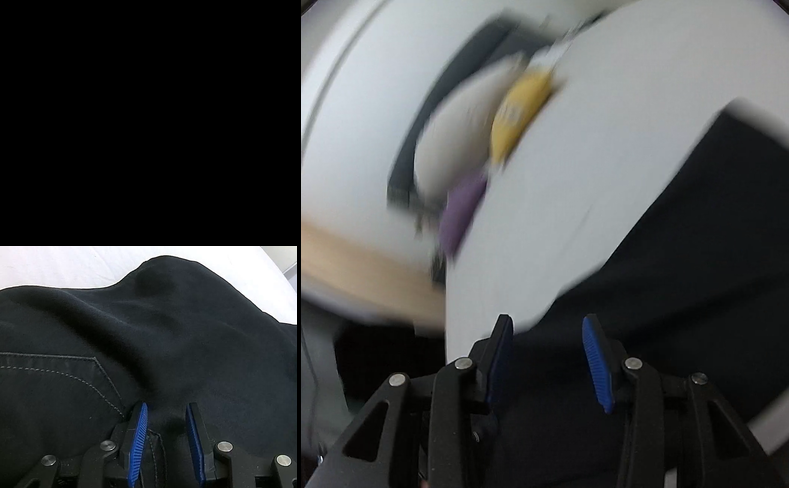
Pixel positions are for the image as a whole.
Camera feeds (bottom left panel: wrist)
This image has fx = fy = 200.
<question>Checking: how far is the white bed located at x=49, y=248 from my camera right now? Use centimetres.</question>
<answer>It's about 14.8 centimetres away.</answer>
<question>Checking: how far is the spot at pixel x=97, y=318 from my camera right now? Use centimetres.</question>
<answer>It's about 13.1 centimetres away.</answer>
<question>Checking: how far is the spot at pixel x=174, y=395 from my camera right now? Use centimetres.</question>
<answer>It's about 13.9 centimetres away.</answer>
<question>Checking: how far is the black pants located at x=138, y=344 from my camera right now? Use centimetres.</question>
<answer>It's about 13.9 centimetres away.</answer>
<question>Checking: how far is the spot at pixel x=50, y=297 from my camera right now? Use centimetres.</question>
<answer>It's about 11.9 centimetres away.</answer>
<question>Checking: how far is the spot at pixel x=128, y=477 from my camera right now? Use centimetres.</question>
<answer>It's about 7.0 centimetres away.</answer>
